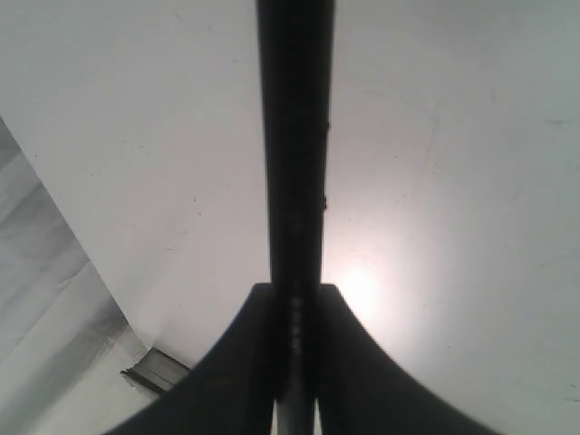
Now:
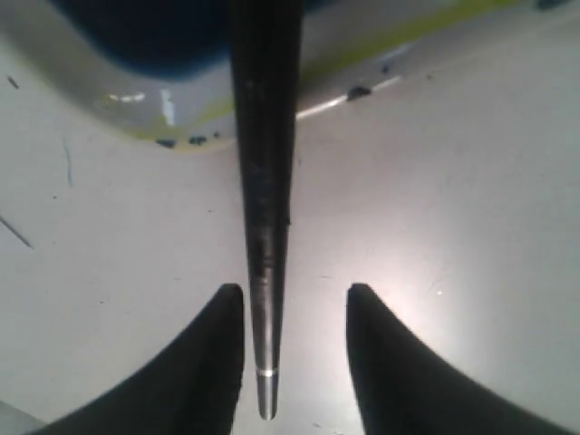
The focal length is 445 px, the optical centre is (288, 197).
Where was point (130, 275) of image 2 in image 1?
out of view
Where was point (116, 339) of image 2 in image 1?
[464, 193]
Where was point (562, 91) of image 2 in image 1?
out of view
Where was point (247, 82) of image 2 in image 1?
moved
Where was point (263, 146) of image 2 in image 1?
moved
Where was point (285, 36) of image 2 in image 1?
moved
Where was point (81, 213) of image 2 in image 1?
out of view
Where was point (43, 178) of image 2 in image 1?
out of view
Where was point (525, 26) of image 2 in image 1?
out of view
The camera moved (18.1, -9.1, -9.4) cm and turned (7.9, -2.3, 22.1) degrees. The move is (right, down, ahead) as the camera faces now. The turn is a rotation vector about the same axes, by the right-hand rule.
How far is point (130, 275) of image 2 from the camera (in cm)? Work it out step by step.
Same point in image 1: out of view, so can't triangulate
Estimated depth: about 19.9 cm
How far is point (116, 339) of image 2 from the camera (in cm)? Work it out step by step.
Same point in image 1: (464, 193)
Lens distortion: small
Corrected for the turn = (464, 193) rotated by (-7.9, 2.3, -22.1) degrees = (481, 183)
Shift in x = 481 - 116 = 365 px
Pixels from centre = 481 - 288 = 193 px
Depth = (focal length * move right - pixels from centre * move ahead) / shift = (445 * 18.1 - 193 * (-9.4)) / 365 = (8054.5 - (-1814.2)) / 365 = 9868.7 / 365 = 27.0 cm
